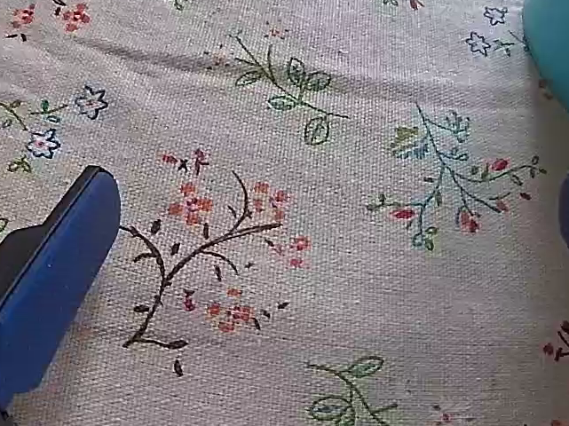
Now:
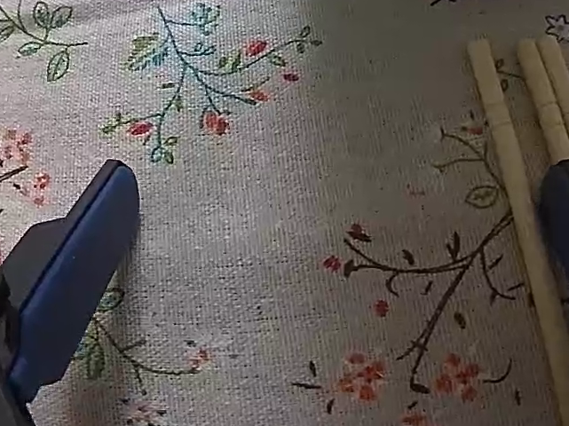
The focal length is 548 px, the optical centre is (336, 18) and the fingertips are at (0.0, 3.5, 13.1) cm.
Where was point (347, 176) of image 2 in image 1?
[561, 282]
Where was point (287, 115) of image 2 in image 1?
[522, 227]
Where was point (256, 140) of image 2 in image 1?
[499, 243]
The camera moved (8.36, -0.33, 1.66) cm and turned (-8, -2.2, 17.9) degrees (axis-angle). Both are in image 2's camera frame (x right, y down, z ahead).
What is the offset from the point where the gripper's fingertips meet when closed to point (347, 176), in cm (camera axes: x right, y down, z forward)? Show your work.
In image 1: (561, 282)
Lens distortion: too large to triangulate
Depth by eye ≈ 12.0 cm
Right of the camera ≈ 0.3 cm
Down from the camera ≈ 3.6 cm
Offset = (right, down, depth) - fingertips = (0.3, 3.6, 12.0) - (0.0, 3.5, 13.1) = (0.3, 0.1, -1.1) cm
Between the fingers? yes
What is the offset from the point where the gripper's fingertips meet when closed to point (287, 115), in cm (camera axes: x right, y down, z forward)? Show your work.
In image 1: (522, 227)
Lens distortion: too large to triangulate
Depth by eye ≈ 12.9 cm
Right of the camera = (x - centre x) × depth / focal length = (287 - 336) × 12.9 / 548 = -1.2 cm
Down from the camera = (y - centre y) × depth / focal length = (115 - 18) × 12.9 / 548 = 2.3 cm
Offset = (right, down, depth) - fingertips = (-1.2, 2.3, 12.9) - (0.0, 3.5, 13.1) = (-1.2, -1.2, -0.2) cm
Between the fingers? maybe
